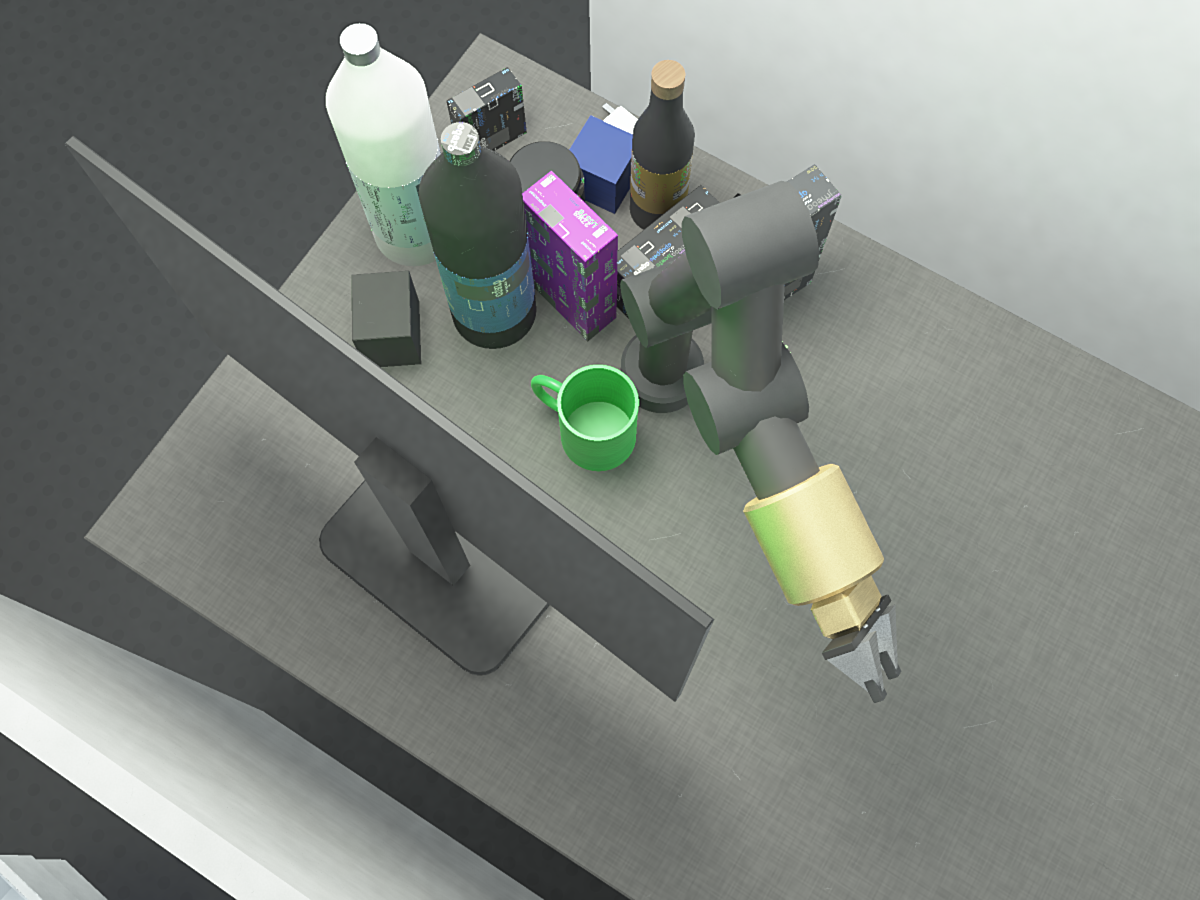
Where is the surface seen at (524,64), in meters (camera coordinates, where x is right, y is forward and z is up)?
(-0.084, 1.342, 0.431)

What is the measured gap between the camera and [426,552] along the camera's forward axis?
3.481 ft

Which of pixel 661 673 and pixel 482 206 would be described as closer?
pixel 661 673

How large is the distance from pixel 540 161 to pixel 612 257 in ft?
0.50

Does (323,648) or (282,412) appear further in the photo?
(282,412)

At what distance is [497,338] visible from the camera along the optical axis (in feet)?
3.96

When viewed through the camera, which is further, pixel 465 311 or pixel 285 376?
pixel 465 311

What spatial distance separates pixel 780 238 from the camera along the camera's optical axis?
0.75 meters

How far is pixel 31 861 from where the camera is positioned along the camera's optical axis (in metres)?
1.63

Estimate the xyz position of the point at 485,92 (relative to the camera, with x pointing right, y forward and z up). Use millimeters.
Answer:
(-117, 1228, 366)

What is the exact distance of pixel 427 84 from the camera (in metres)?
2.36

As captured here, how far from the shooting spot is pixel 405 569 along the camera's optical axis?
1144 mm

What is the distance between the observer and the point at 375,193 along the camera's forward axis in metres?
1.13

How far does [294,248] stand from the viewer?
223.9cm

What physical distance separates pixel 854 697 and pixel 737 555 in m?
0.17

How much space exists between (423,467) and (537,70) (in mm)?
637

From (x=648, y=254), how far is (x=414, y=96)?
27.4cm
